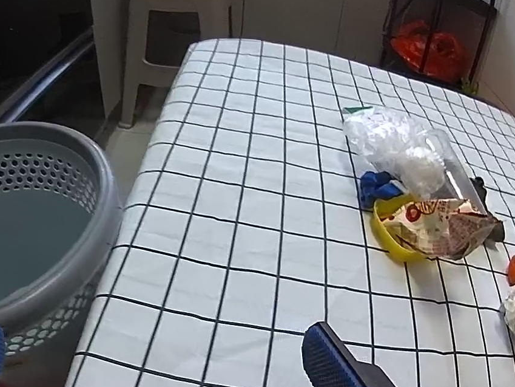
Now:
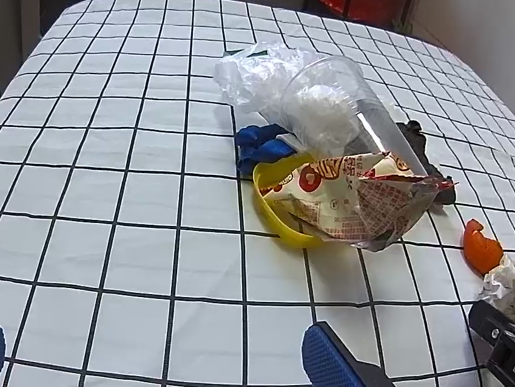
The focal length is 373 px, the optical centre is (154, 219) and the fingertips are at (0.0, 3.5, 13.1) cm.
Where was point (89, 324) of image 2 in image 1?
[272, 297]
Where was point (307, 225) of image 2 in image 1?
[409, 245]
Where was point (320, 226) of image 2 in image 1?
[418, 246]
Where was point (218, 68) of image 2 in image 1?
[347, 125]
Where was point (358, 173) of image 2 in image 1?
[448, 211]
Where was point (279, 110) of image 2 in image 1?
[392, 162]
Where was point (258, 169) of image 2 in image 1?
[376, 204]
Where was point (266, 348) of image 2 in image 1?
[385, 322]
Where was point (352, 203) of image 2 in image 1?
[442, 230]
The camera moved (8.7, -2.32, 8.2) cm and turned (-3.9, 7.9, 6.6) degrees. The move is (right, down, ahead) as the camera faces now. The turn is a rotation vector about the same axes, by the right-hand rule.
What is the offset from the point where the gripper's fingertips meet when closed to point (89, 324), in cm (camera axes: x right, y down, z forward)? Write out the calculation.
Match in image 1: (272, 297)
Lens distortion: too large to triangulate
Depth ~ 18.4 cm
Right of the camera ~ -3.3 cm
Down from the camera ~ 5.4 cm
Offset = (right, down, depth) - fingertips = (-3.3, 5.4, 18.4) - (0.0, 3.5, 13.1) = (-3.3, 1.9, 5.3) cm
Would the fingertips close on that exact spot? no
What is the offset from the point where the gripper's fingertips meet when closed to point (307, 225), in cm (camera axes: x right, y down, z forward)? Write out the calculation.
Match in image 1: (409, 245)
Lens distortion: too large to triangulate
Depth ~ 20.2 cm
Right of the camera ~ 8.8 cm
Down from the camera ~ 0.4 cm
Offset = (right, down, depth) - fingertips = (8.8, 0.4, 20.2) - (0.0, 3.5, 13.1) = (8.8, -3.1, 7.1) cm
Would the fingertips close on that exact spot? no
